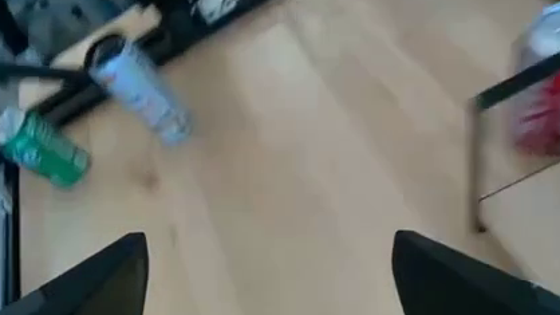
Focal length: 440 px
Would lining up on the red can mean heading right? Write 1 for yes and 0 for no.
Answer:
1
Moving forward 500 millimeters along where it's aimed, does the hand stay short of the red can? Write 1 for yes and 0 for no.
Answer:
0
